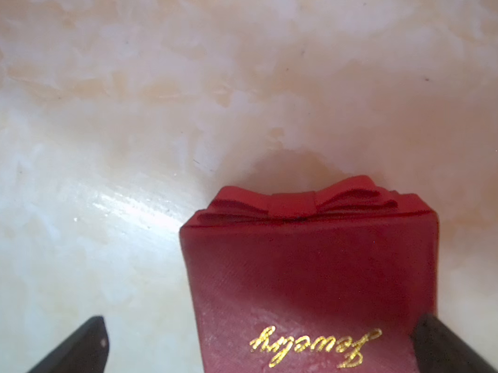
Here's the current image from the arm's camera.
I need to line up with the red box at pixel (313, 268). How far sideways? (in inches)
About 0.7 inches right.
Looking down the gripper's axis, how far ahead of the tips is the red box? (in inches)
0.5 inches.
In the gripper frame, how far must I translate up or down so I'm aligned with the red box? (in inches)
Moving 0.5 inches up aligns it.
